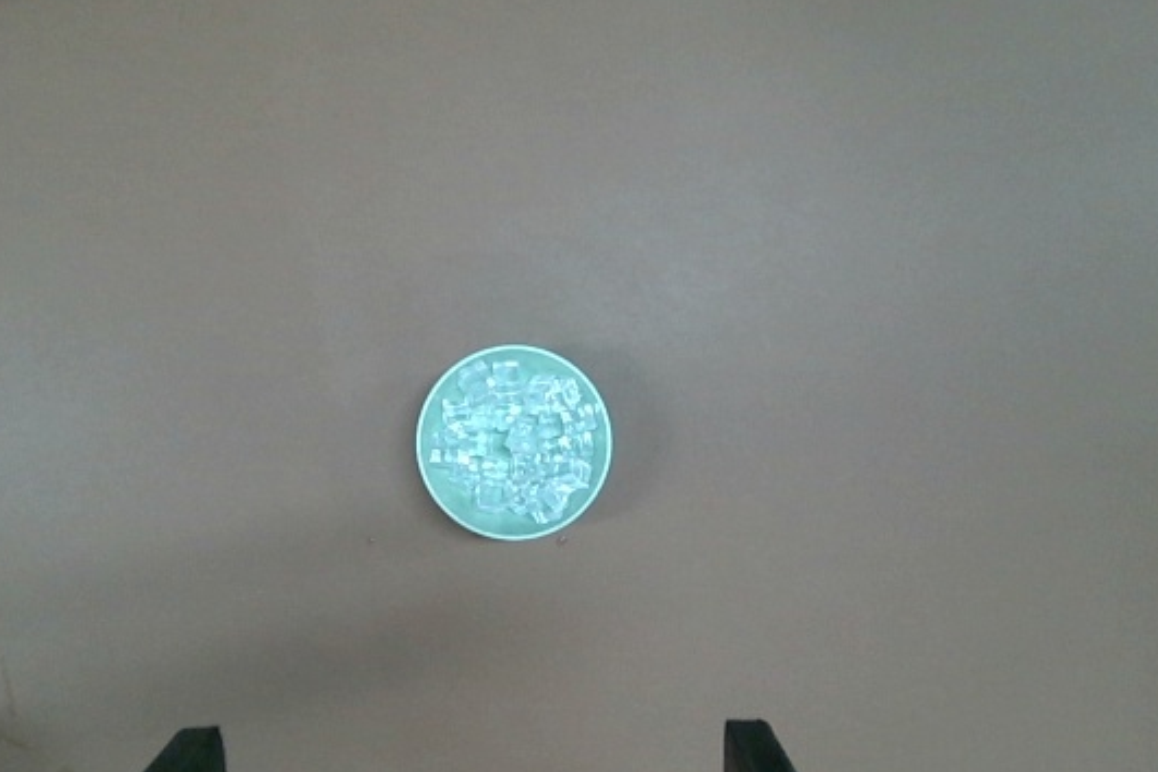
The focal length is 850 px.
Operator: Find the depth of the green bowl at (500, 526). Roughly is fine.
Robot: 60 cm
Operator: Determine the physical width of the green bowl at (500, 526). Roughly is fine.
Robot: 14 cm
